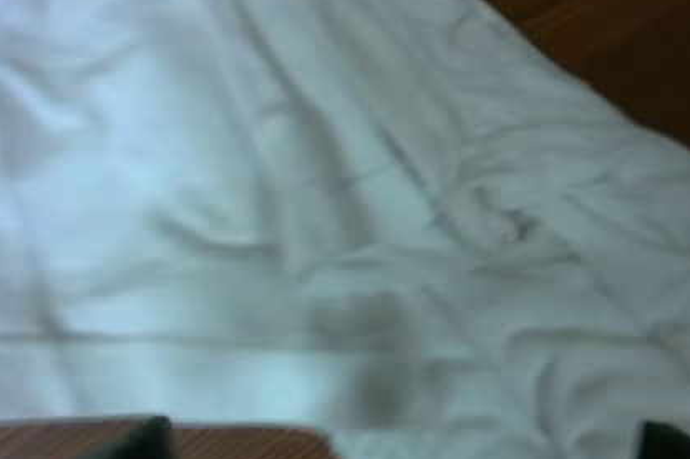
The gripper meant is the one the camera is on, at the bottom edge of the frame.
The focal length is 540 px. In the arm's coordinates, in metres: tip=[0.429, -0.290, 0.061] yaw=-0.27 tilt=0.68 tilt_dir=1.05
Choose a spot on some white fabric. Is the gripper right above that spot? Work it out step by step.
White fabric: at (279, 207)
Spot straight below the gripper: (372, 417)
Offset right in the image ≈ -0.030 m
Offset up in the image ≈ 0.063 m
Image right, in the arm's axes = (cos(yaw), sin(yaw)) = (cos(-0.27), sin(-0.27)) = (0.964, -0.267)
Image up, in the arm's axes = (-sin(yaw), cos(yaw)) = (0.267, 0.964)
Move = offset right * image right + offset up * image up = -0.030 * (0.964, -0.267) + 0.063 * (0.267, 0.964) = (-0.012, 0.069) m
Goal = tip + move = (0.429, -0.290) + (-0.012, 0.069) = (0.417, -0.221) m
Length of the move = sqrt((-0.012)^2 + 0.069^2) = 0.070 m
Lined up (within 0.02 m)? 0.070 >= 0.02, so no
